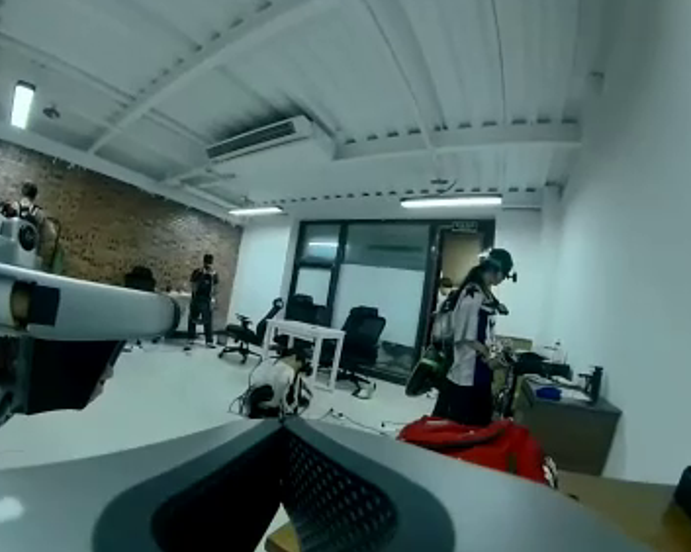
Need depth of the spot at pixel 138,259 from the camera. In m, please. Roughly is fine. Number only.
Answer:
4.2
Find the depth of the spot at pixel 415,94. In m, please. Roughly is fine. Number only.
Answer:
2.4
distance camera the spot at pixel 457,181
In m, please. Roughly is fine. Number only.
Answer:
3.9
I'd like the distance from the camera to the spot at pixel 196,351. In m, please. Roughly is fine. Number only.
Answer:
4.0
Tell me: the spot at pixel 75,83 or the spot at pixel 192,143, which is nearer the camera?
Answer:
spot at pixel 75,83
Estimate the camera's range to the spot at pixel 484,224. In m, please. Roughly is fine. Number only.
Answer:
4.3
